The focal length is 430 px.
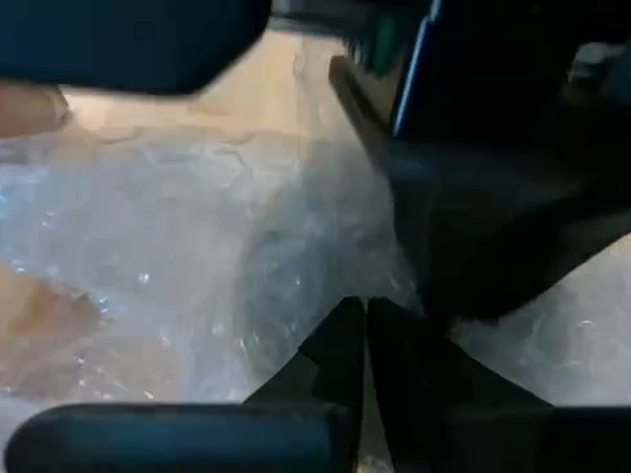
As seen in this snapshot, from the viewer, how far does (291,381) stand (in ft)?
0.206

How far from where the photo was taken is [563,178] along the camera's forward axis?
0.229ft

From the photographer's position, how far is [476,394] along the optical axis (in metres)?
0.059

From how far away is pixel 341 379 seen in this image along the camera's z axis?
6.4 cm

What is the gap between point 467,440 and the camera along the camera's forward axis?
5.0cm

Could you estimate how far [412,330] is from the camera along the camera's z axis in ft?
0.271

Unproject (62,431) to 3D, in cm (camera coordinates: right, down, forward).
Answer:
(-2.1, 1.6, 3.5)

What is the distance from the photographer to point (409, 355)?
0.236 ft

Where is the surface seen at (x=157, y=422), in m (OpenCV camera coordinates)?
(-0.013, 0.015, 0.034)

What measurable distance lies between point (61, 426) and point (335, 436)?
0.022 m

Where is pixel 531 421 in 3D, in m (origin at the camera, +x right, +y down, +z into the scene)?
(0.019, 0.017, 0.037)

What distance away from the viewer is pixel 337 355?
0.235ft

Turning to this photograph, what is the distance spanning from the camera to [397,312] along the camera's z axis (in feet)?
0.306
